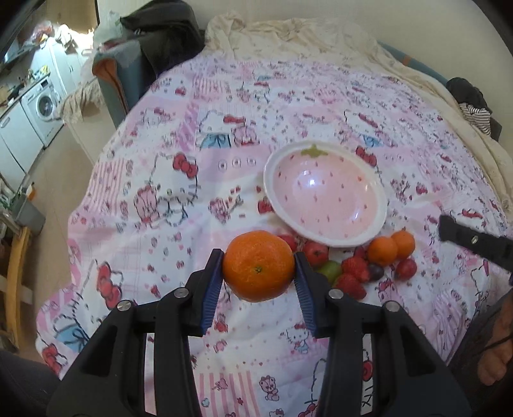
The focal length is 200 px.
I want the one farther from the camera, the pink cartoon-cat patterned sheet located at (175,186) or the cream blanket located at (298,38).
The cream blanket.
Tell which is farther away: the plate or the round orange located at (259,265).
The plate.
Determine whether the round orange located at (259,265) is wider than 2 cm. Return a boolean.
True
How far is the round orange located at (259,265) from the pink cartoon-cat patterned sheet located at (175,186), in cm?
20.9 cm.
